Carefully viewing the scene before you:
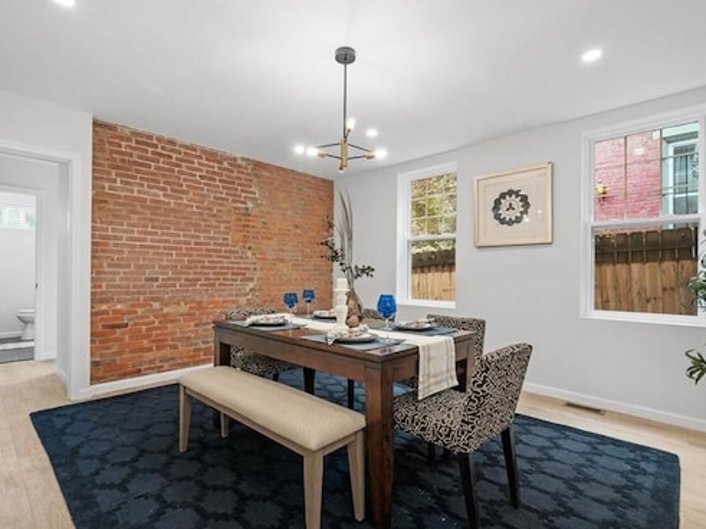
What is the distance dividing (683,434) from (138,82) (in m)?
4.66

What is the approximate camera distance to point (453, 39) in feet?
7.53

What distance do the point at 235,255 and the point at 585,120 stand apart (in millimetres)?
3711

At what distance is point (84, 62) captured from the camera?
253 cm

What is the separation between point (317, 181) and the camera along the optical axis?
5358mm

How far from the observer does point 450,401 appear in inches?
74.3

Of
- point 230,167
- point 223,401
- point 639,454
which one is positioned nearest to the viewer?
point 223,401

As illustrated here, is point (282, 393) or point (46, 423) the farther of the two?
point (46, 423)

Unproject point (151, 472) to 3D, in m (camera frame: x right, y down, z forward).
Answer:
(-1.12, 1.16, 2.06)

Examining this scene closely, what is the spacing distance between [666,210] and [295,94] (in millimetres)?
3044

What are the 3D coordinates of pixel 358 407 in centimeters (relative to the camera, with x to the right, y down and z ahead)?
(4, 117, 307)

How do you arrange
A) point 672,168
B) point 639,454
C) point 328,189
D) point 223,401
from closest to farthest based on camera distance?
point 223,401, point 639,454, point 672,168, point 328,189

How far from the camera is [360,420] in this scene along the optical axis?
1.69 m

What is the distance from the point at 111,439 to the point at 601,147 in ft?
14.6

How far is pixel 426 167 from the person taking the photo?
14.9ft

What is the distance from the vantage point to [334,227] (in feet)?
18.1

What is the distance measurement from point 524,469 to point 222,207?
372 cm

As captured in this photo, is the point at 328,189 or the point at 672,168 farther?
the point at 328,189

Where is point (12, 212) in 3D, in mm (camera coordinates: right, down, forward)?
(-5503, -839, 6081)

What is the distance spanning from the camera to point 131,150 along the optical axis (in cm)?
366

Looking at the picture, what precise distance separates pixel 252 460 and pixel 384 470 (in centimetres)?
95

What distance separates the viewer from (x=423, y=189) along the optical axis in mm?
4750

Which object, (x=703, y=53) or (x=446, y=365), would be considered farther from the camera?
(x=703, y=53)
